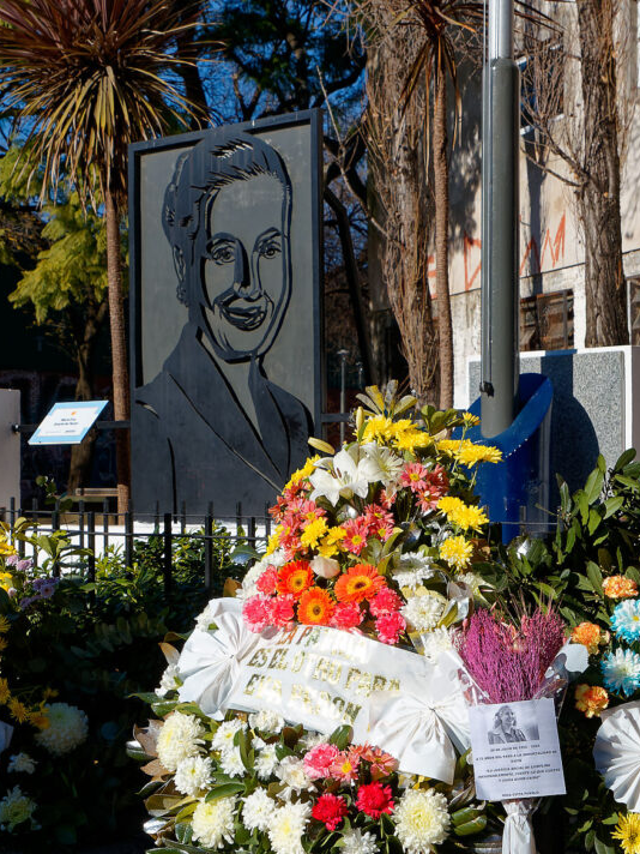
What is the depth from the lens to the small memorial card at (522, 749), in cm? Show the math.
Edges: (512, 701), (522, 798)
Physical size across the view: about 29.6 cm
Size in the image = sqrt((522 - 512)^2 + (798 - 701)^2) = 98 px
Focal length: about 1450 px
Distance from the camera = focal length * physical size / size in the image = 1450 * 29.6 / 98 = 438.0 cm
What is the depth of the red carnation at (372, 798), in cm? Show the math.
Edges: (356, 801), (394, 801)
Physical size across the view: about 12.4 cm
Size in the image = 394 - 356 = 38 px
Distance from the camera = focal length * physical size / size in the image = 1450 * 12.4 / 38 = 473.2 cm
